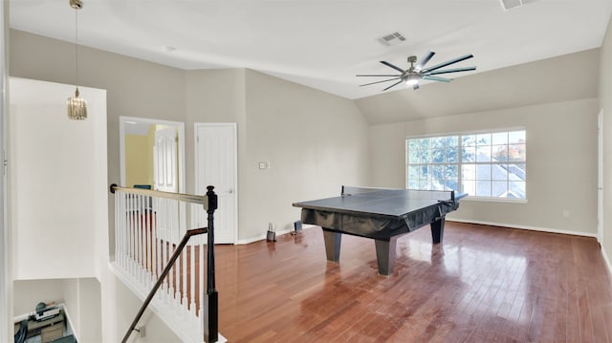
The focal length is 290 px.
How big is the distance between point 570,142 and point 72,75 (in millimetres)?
7962

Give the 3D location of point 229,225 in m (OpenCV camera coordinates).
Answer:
(-1.26, 0.90, 4.73)

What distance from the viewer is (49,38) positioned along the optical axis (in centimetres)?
350

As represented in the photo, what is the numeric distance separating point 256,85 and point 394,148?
13.7 feet

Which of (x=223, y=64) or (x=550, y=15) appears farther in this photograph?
(x=223, y=64)

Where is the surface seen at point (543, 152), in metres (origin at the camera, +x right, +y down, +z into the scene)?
(4.55, -0.37, 5.47)

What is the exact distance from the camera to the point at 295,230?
553 centimetres

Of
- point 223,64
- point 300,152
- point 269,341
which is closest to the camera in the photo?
point 269,341

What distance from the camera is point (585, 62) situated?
4.52 metres

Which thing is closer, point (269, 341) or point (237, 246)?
point (269, 341)

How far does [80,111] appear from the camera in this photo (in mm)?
2963

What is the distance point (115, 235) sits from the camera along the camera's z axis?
3.87 m

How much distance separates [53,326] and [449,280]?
6477 mm

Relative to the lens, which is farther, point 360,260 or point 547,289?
point 360,260

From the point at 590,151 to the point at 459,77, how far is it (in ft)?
8.31

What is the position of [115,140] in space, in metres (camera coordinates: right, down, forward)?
(-2.64, -0.42, 3.96)

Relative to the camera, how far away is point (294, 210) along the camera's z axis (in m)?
5.68

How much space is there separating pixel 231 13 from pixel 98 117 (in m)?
2.34

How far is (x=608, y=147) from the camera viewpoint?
136 inches

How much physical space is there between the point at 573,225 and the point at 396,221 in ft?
14.9

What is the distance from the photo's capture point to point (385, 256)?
3.30 metres

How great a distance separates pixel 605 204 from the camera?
3771 mm

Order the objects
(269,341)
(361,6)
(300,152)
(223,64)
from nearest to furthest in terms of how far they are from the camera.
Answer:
(269,341)
(361,6)
(223,64)
(300,152)
